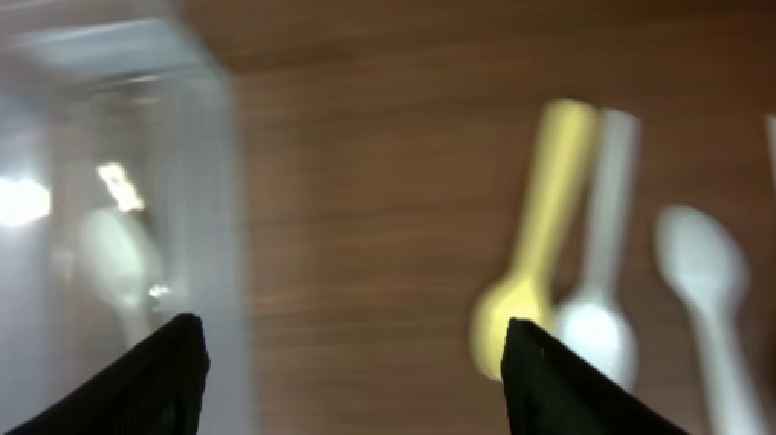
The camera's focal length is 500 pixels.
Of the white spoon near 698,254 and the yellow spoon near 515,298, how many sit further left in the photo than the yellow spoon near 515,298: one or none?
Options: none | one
none

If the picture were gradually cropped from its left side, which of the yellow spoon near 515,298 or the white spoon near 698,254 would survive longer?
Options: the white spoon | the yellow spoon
the white spoon

